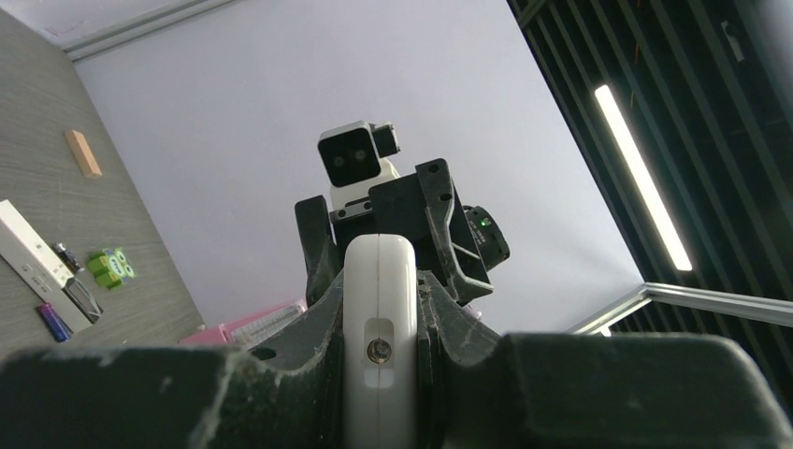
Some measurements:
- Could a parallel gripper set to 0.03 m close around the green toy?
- no
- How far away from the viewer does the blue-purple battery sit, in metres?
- About 0.415 m from the camera.
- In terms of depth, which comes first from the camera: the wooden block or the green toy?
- Going with the green toy.
